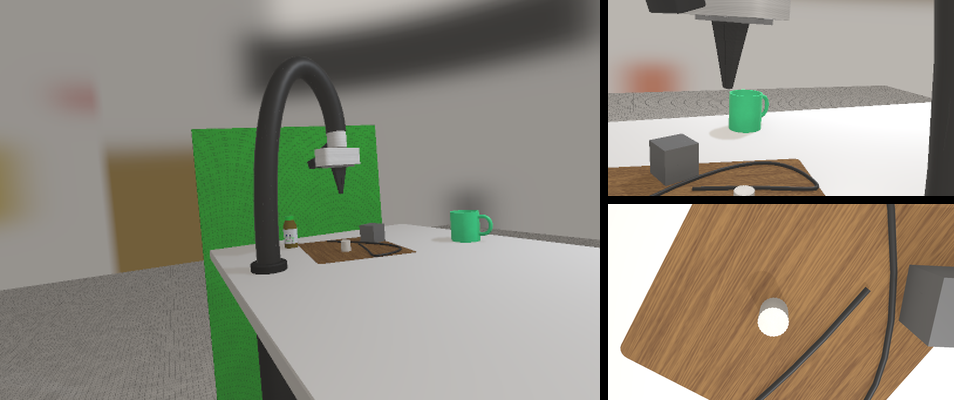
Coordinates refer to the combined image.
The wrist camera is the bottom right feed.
**Pick the nearer of point (710, 291) and the block at pixel (930, 304).**
The block at pixel (930, 304).

**does the cap at pixel (773, 317) exceed 0.4 m in distance from the camera**
Nope.

**i need the depth for point (840, 227)**
0.238 m.

**How far is point (716, 382) from where the picture was taken?**
0.286 m.

**How far do you reckon the cap at pixel (773, 317) is from point (840, 227)?**
0.098 m.

**If I'm looking through this camera, how far away is point (733, 227)?**
0.238 m.

**If you measured straight from point (804, 358) to the block at pixel (930, 304) with a ruler, what would you get?**
0.123 m.

